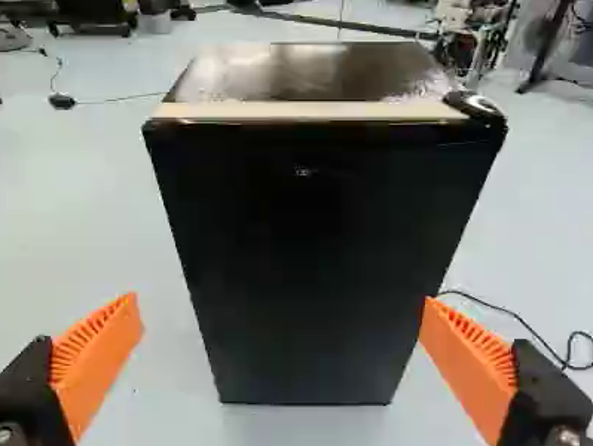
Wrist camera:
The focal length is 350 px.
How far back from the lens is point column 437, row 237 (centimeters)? about 56.3 cm
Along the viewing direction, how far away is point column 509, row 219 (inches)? about 63.6 in
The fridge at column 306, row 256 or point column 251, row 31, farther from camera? point column 251, row 31
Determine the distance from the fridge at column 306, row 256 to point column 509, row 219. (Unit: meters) about 1.390 m
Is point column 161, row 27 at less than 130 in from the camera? no
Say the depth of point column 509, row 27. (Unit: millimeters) about 3090 mm
